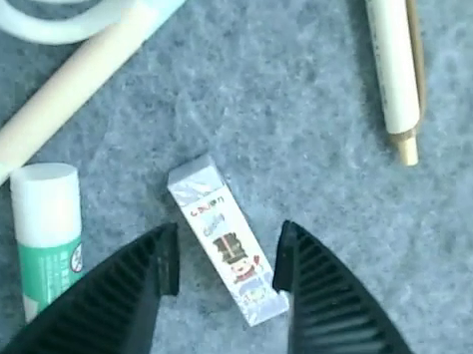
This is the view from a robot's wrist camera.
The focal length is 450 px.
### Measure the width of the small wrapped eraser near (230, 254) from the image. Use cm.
1.6cm.

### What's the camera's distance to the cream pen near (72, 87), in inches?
5.2in.

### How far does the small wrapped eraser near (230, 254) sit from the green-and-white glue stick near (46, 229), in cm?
5.8cm.

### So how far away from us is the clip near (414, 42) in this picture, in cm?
14.2cm.

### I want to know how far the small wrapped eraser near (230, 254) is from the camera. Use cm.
14.7cm.

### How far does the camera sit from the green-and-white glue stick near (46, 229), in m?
0.136m.

